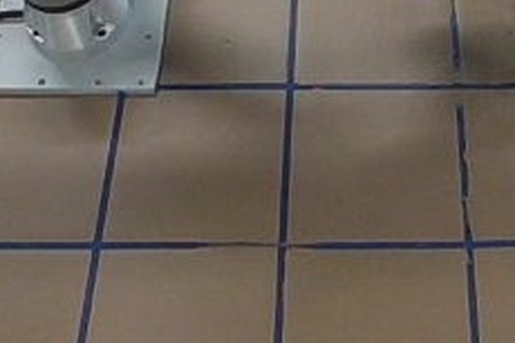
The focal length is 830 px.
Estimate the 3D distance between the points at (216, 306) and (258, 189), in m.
0.165
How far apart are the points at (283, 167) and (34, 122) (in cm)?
35.8
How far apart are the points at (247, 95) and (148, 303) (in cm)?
32.0
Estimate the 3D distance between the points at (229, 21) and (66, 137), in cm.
28.9
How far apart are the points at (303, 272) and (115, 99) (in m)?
0.378
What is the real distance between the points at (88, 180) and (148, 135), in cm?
10.0
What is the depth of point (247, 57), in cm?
121.0
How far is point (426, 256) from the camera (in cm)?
105.4
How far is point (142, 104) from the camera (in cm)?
117.3
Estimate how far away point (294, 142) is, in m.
1.141
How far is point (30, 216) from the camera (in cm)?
108.7
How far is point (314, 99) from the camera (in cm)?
117.2
